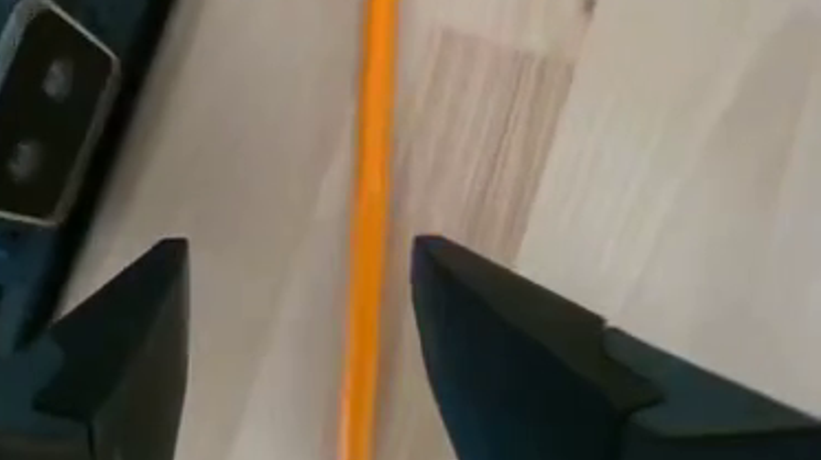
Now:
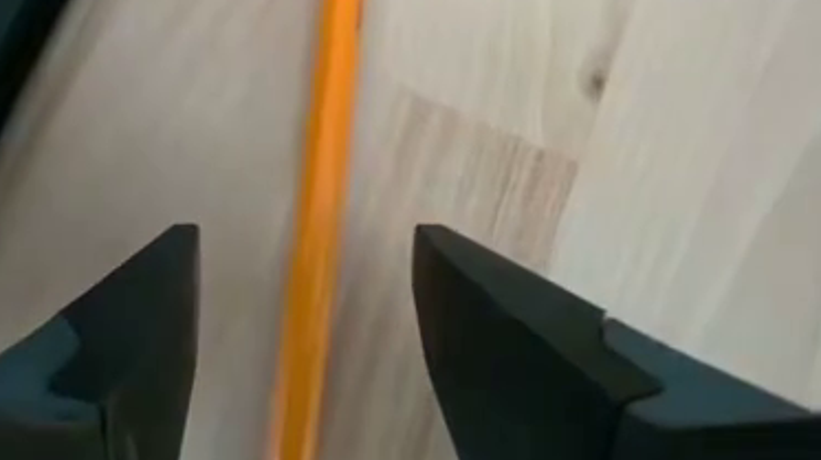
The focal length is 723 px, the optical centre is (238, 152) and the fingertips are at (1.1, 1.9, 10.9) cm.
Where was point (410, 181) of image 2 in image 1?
[442, 93]
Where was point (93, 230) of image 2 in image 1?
[214, 145]
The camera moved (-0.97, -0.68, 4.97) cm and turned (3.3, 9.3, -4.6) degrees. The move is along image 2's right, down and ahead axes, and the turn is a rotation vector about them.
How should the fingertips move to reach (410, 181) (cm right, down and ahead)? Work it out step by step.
Same point in image 1: (442, 93)
Lens distortion: small
With the camera's turn undone = (442, 93) rotated by (-3.3, -9.3, 4.6) degrees = (322, 147)
Shift in x = 322 - 410 = -88 px
Pixels from centre = 322 - 238 = 84 px
Depth = (focal length * move right - pixels from centre * move ahead) / shift = (723 * (-0.97) - 84 * 4.97) / (-88) = (-701.31 - 417.48) / (-88) = -1118.79 / (-88) = 12.7 cm
Right of the camera = (x - centre x) * depth / focal length = (410 - 238) * 12.7 / 723 = 3.0 cm
Down from the camera = (y - centre y) * depth / focal length = (181 - 152) * 12.7 / 723 = 0.5 cm
From the fingertips = (right, down, depth) - fingertips = (3.0, 0.5, 12.7) - (1.1, 1.9, 10.9) = (1.9, -1.4, 1.8) cm
Is that point where the fingertips would close? no
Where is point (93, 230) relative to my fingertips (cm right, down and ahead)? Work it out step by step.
Same point in image 1: (214, 145)
Lens distortion: small
With the camera's turn undone = (214, 145) rotated by (-3.3, -9.3, 4.6) degrees = (94, 180)
Shift in y = 180 - 230 = -50 px
Pixels from centre = 180 - 152 = 28 px
Depth = (focal length * move down - pixels from centre * move ahead) / shift = (723 * (-0.68) - 28 * 4.97) / (-50) = (-491.64 - 139.16) / (-50) = -630.8 / (-50) = 12.6 cm
Right of the camera = (x - centre x) * depth / focal length = (93 - 238) * 12.6 / 723 = -2.5 cm
Down from the camera = (y - centre y) * depth / focal length = (230 - 152) * 12.6 / 723 = 1.4 cm
From the fingertips = (right, down, depth) - fingertips = (-2.5, 1.4, 12.6) - (1.1, 1.9, 10.9) = (-3.6, -0.5, 1.7) cm
Is that point where the fingertips would close? no
